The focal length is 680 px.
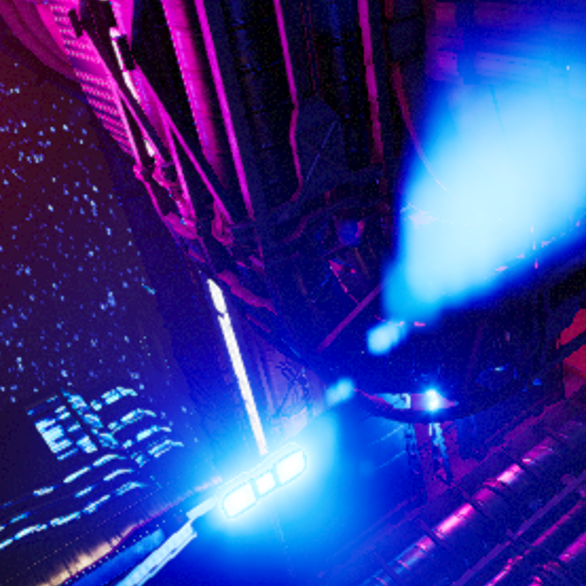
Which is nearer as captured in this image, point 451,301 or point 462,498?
point 451,301

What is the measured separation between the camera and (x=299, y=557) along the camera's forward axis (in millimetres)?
15741

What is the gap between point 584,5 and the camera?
747cm

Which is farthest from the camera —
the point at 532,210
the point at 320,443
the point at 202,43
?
the point at 320,443

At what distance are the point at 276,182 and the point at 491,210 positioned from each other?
174 inches

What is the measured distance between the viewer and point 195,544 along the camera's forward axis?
13765 millimetres

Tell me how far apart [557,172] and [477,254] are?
5.18 meters

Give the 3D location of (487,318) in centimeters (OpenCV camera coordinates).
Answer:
(369, 52, 1244)

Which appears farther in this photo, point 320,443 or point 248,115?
point 320,443

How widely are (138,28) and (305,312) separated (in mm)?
4376

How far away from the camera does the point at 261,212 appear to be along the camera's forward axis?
8.84 m

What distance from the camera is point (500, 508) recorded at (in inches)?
673

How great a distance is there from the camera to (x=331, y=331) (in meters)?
10.9

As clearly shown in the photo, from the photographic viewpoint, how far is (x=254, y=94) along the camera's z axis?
8.85m

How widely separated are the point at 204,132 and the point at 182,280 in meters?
34.9

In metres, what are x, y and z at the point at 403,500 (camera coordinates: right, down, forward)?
(2.95, 5.55, 17.25)

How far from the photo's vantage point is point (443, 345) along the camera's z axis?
13069 millimetres

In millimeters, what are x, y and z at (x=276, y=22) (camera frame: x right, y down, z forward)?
(-152, -3258, 8816)

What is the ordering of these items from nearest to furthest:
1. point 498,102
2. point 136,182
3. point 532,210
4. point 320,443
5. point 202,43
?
1. point 202,43
2. point 498,102
3. point 532,210
4. point 320,443
5. point 136,182

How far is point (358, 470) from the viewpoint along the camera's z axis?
52.5 feet

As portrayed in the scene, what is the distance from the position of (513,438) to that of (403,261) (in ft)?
34.1

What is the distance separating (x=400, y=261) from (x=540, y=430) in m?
11.0

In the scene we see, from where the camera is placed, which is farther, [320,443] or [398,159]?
[320,443]
